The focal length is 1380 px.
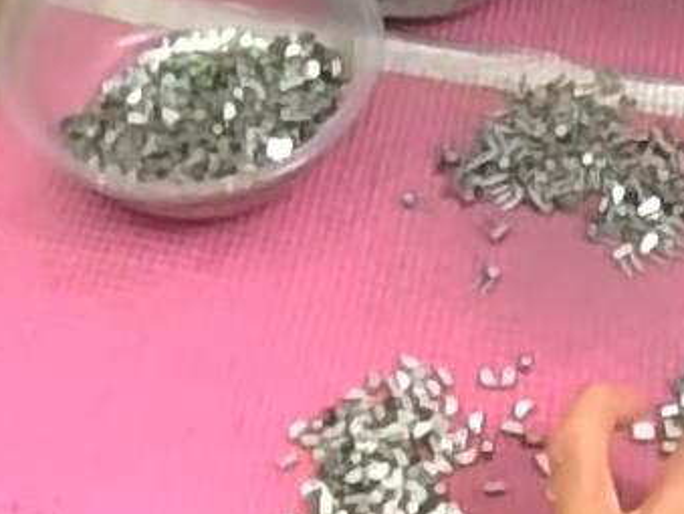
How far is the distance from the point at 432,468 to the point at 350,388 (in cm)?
3.5

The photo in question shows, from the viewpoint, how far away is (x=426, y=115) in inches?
18.19

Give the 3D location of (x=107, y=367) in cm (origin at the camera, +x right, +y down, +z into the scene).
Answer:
(-6.8, 3.2, 41.7)

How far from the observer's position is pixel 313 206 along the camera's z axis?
0.45m

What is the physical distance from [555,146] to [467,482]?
120 millimetres

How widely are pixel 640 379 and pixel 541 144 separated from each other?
8.8cm

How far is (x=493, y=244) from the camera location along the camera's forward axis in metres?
0.43

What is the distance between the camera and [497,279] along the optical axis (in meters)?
0.43

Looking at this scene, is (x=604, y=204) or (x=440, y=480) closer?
(x=440, y=480)

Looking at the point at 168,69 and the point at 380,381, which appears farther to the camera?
the point at 168,69

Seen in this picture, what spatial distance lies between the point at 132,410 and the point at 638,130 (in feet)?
0.61

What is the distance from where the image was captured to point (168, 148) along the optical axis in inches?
16.91

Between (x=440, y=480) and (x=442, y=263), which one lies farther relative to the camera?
(x=442, y=263)

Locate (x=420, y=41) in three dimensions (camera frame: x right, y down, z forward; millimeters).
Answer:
(27, -76, 482)

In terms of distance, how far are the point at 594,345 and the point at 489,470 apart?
0.05 meters

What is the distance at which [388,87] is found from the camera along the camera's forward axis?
18.52 inches

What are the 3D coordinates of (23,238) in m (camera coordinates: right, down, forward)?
(-0.098, -0.006, 0.444)

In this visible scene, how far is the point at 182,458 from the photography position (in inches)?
15.76

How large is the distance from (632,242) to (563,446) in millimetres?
111

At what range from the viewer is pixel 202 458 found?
0.40m

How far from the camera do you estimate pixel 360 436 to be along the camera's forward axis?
0.40m
